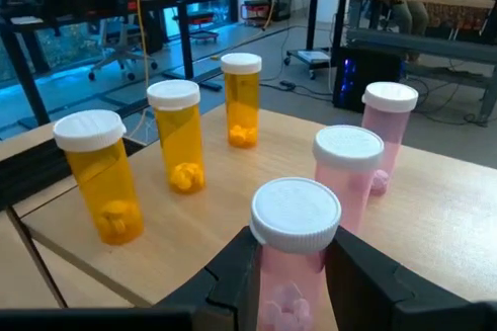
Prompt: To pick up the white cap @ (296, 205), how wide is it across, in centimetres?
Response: 2.4

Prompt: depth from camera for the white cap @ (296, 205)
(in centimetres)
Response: 8.7

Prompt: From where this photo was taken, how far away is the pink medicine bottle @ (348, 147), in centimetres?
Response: 12.6

